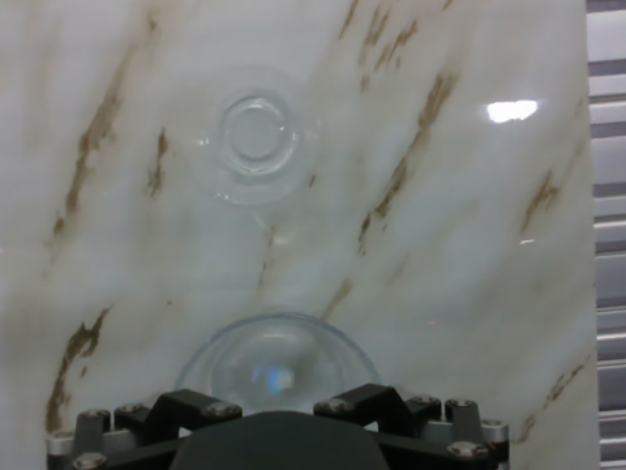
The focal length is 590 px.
Q: Work out how far point <526, 47> is from the camera's viewpoint. Answer in cm. Tell me briefly.
A: Around 38.3 cm.
Q: What's the distance from my viewpoint to point <479, 300> in cm? Tell me briefly.
A: Looks like 41.2 cm.
Q: Taking depth into account, what's the distance between point <65, 389> and point <479, 300> in cm? Tell me briefly.
A: They're about 29.4 cm apart.
Q: Can you tell how far point <265, 58> is from the camera in cm? Tell me briefly.
A: About 37.5 cm.
